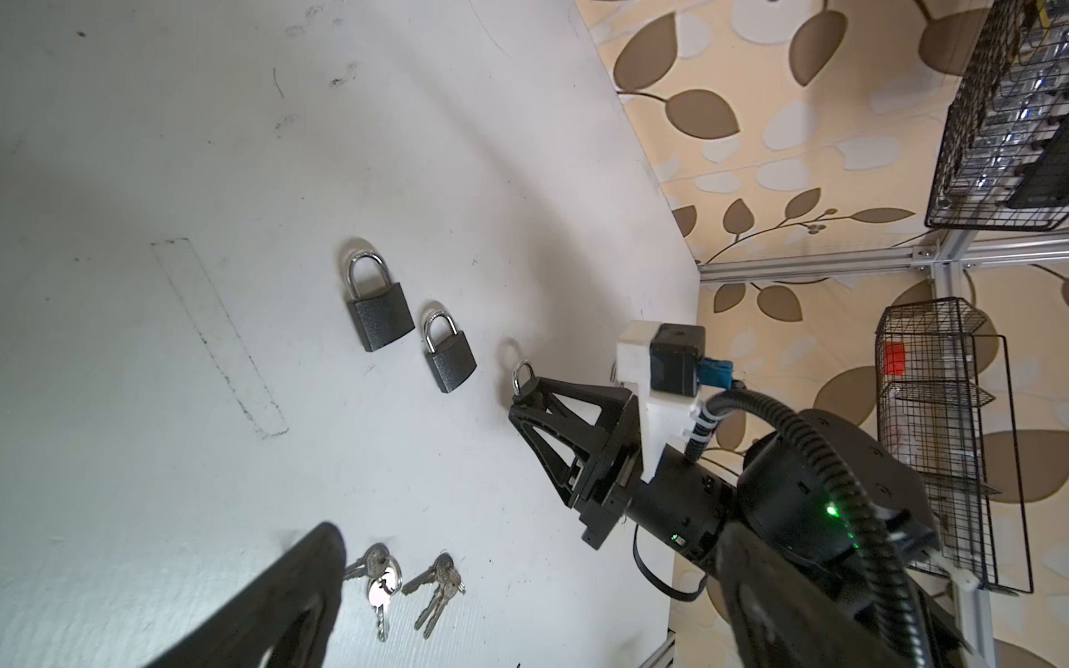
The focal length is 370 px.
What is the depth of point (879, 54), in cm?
42.0
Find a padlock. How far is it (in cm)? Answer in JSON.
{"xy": [380, 314], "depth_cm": 21.0}
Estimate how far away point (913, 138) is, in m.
0.502
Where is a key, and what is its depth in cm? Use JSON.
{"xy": [384, 585], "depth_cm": 22.3}
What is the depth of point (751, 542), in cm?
8.2
